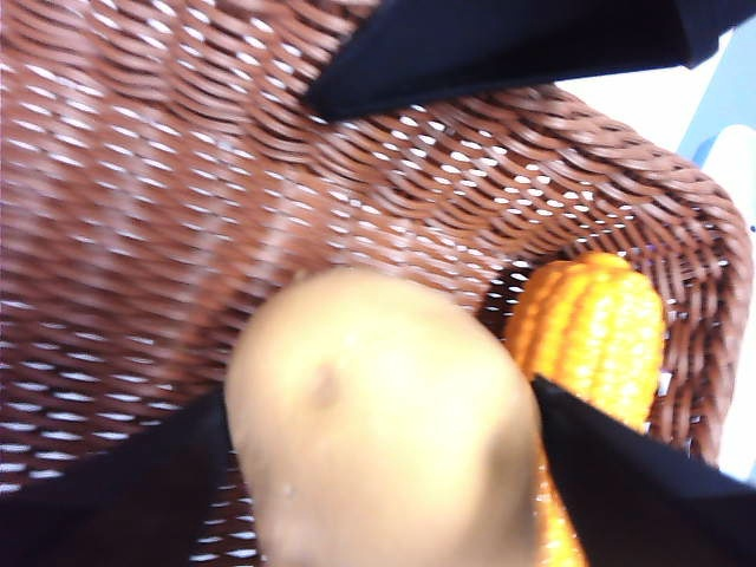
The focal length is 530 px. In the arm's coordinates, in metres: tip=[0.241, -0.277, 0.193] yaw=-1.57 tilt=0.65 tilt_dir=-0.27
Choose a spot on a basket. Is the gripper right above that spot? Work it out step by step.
Basket: pixel (143, 236)
Spot straight below the gripper: (386, 392)
Gap right in the picture ≈ -0.069 m
Gap up in the picture ≈ 0.049 m
Picture right, in the arm's axes = (cos(yaw), sin(yaw)) = (cos(-1.57), sin(-1.57)) = (0.001, -1.000)
Picture up, in the arm's axes = (-sin(yaw), cos(yaw)) = (1.000, 0.001)
Move = gap right × picture right + gap up × picture up = -0.069 × (0.001, -1.000) + 0.049 × (1.000, 0.001) = (0.049, 0.069) m
Goal = tip + move = (0.241, -0.277) + (0.049, 0.069) = (0.290, -0.208) m
Distance to move = √(0.049² + 0.069²) = 0.085 m
Lined up (within 0.02 m)? 0.085 ≥ 0.02, so no
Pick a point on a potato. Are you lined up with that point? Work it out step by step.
Potato: pixel (384, 427)
Spot straight below the gripper: (386, 392)
Gap right in the picture ≈ -0.009 m
Gap up in the picture ≈ -0.008 m
Picture right, in the arm's axes = (cos(yaw), sin(yaw)) = (cos(-1.57), sin(-1.57)) = (0.001, -1.000)
Picture up, in the arm's axes = (-sin(yaw), cos(yaw)) = (1.000, 0.001)
Move = gap right × picture right + gap up × picture up = -0.009 × (0.001, -1.000) + (-0.008) × (1.000, 0.001) = (-0.008, 0.009) m
Goal = tip + move = (0.241, -0.277) + (-0.008, 0.009) = (0.233, -0.268) m
Distance to move = √((-0.008)² + 0.009²) = 0.012 m
Lined up (within 0.02 m)? 0.012 < 0.02, so yes
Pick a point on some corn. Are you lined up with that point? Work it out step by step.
Corn: pixel (597, 332)
Spot straight below the gripper: (386, 392)
Gap right in the picture ≈ 0.081 m
Gap up in the picture ≈ 0.024 m
Picture right, in the arm's axes = (cos(yaw), sin(yaw)) = (cos(-1.57), sin(-1.57)) = (0.001, -1.000)
Picture up, in the arm's axes = (-sin(yaw), cos(yaw)) = (1.000, 0.001)
Move = gap right × picture right + gap up × picture up = 0.081 × (0.001, -1.000) + 0.024 × (1.000, 0.001) = (0.024, -0.081) m
Goal = tip + move = (0.241, -0.277) + (0.024, -0.081) = (0.265, -0.358) m
Distance to move = √(0.024² + (-0.081)²) = 0.084 m
Lined up (within 0.02 m)? 0.084 ≥ 0.02, so no
